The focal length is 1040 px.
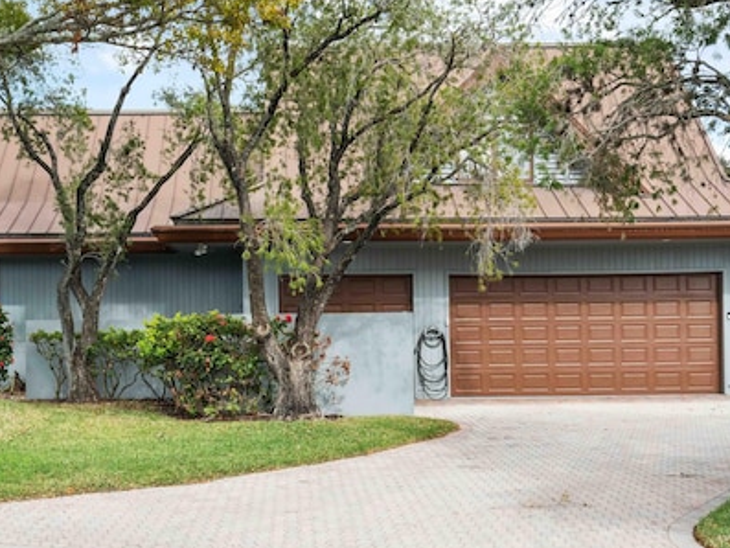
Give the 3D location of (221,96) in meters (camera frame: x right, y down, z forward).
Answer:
(-1.97, -2.43, 14.36)

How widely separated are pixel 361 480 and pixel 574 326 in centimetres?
1005

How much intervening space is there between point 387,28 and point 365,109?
1199mm

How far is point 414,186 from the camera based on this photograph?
14.5 m

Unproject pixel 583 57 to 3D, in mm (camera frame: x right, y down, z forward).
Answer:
(2229, -2200, 10846)

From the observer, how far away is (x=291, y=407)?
1516cm

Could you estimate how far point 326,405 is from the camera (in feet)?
53.0

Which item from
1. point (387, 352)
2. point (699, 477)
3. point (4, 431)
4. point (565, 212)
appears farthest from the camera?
point (565, 212)

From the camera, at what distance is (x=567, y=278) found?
1990cm

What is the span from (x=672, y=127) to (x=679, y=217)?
863 centimetres

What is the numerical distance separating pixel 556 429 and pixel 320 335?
3.91m

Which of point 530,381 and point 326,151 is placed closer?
point 326,151

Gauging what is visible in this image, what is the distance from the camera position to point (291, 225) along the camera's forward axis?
13.9 meters

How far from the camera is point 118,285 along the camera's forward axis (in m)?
20.7

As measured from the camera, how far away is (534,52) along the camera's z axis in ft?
48.9

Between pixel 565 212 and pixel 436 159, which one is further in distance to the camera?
pixel 565 212

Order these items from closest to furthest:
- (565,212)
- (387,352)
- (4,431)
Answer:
(4,431), (387,352), (565,212)

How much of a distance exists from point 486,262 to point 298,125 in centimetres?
340

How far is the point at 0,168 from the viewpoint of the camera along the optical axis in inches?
873

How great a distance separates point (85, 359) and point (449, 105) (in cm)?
711

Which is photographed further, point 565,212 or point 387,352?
point 565,212

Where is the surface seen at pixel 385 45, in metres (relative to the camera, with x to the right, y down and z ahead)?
(0.28, -3.18, 14.70)

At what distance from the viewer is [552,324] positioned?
65.1 feet
